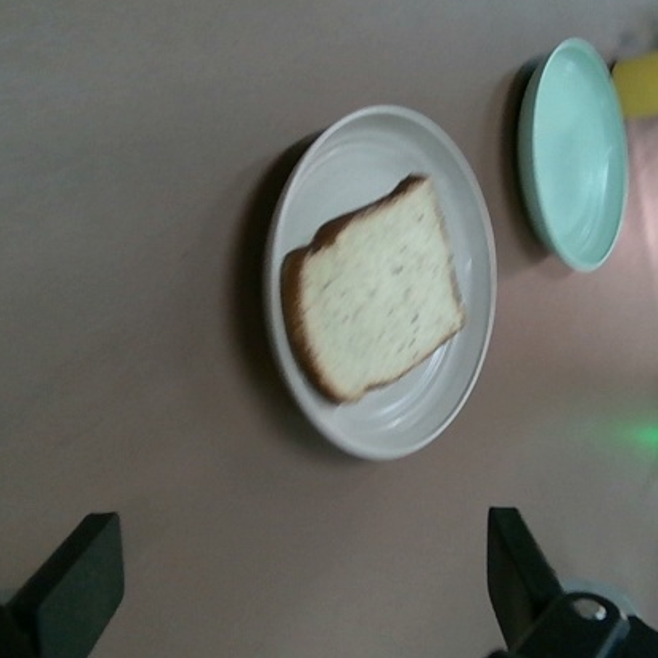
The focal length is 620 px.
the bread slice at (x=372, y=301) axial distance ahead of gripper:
19.0 cm
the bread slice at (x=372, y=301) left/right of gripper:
right
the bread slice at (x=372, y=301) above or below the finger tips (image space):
above
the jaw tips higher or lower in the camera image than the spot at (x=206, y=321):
lower
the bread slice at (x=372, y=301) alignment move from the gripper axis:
right 2.4 cm; up 3.8 cm
